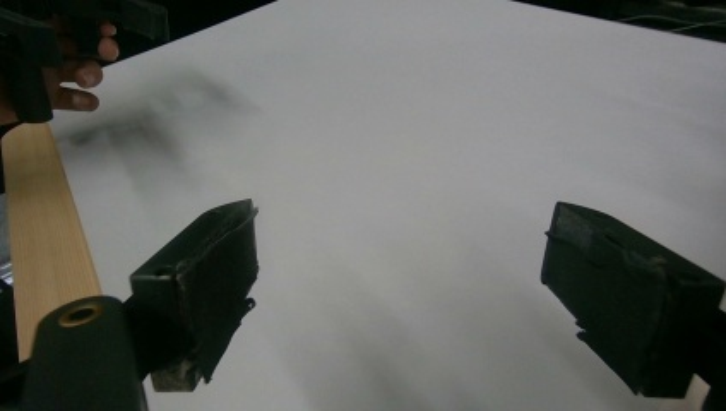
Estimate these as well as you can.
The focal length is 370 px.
For my depth test, please say which of the spot at x=351, y=351 and the spot at x=449, y=74 is the farther object. Use a full sentence. -> Of the spot at x=351, y=351 and the spot at x=449, y=74, the one farther from the camera is the spot at x=449, y=74.
For my depth test, please say which of the spot at x=502, y=208 and the spot at x=678, y=283 is the farther object. Use a full sentence. -> Of the spot at x=502, y=208 and the spot at x=678, y=283, the one farther from the camera is the spot at x=502, y=208.
For my depth test, please say which of the spot at x=74, y=137 and the spot at x=444, y=233 is the farther object. Use a full sentence. -> Of the spot at x=74, y=137 and the spot at x=444, y=233, the one farther from the camera is the spot at x=74, y=137.
Give me the direct distance from the spot at x=663, y=264 to the spot at x=444, y=233. Use a full sentence. -> The distance from the spot at x=663, y=264 to the spot at x=444, y=233 is 6.1 inches.
